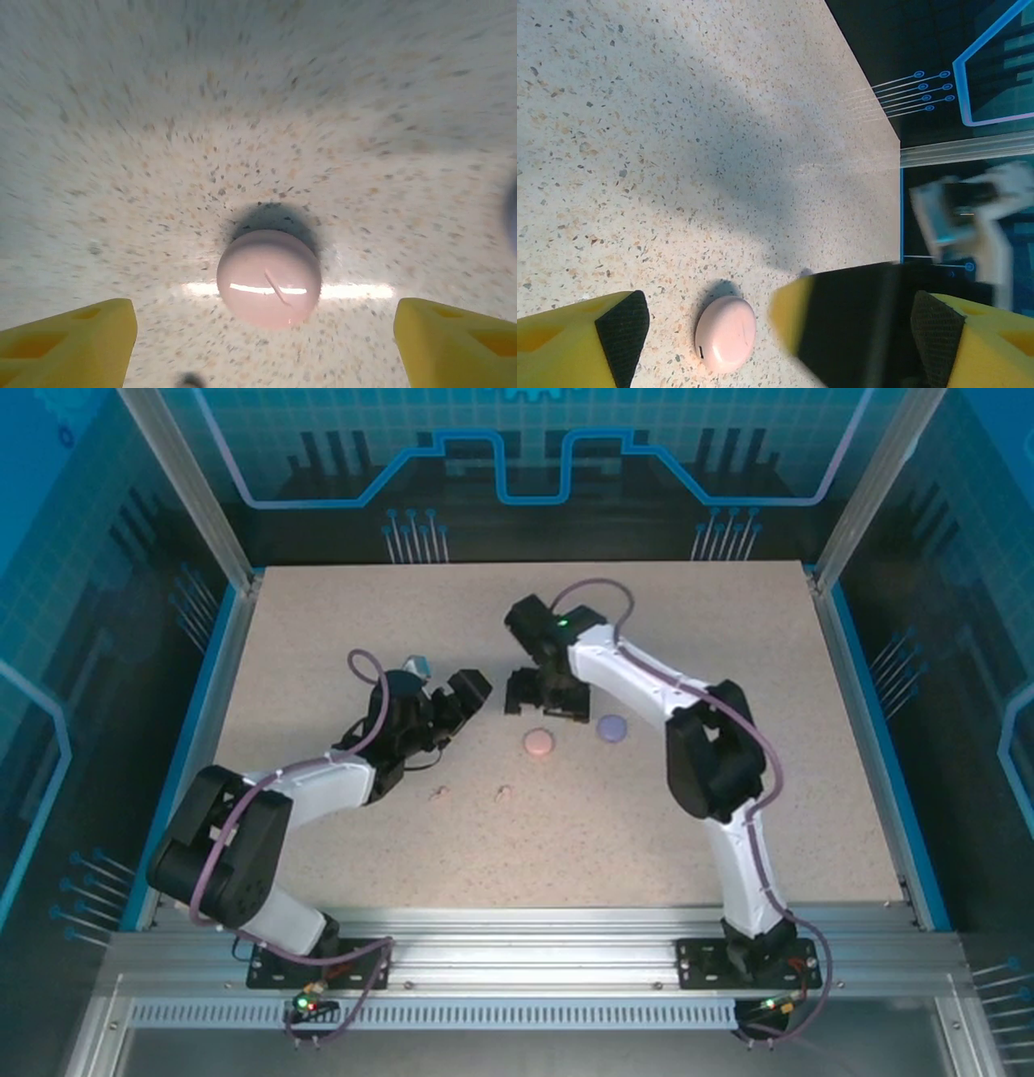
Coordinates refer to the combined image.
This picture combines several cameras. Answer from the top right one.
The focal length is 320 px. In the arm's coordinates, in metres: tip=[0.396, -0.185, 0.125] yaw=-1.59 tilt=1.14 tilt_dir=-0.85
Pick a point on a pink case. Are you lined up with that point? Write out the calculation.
Pink case: at (725, 333)
Going straight down, the gripper lands at: (584, 285)
Gap right in the image ≈ 0.086 m
Gap up in the image ≈ -0.037 m
Image right, in the arm's axes = (cos(yaw), sin(yaw)) = (cos(-1.59), sin(-1.59)) = (-0.019, -1.000)
Image up, in the arm's axes = (-sin(yaw), cos(yaw)) = (1.000, -0.019)
Move = gap right × image right + gap up × image up = 0.086 × (-0.019, -1.000) + (-0.037) × (1.000, -0.019) = (-0.039, -0.085) m
Target = tip + move = (0.396, -0.185) + (-0.039, -0.085) = (0.357, -0.270) m
Length of the move = √((-0.039)² + (-0.085)²) = 0.094 m
Lined up (within 0.02 m)? 0.094 ≥ 0.02, so no
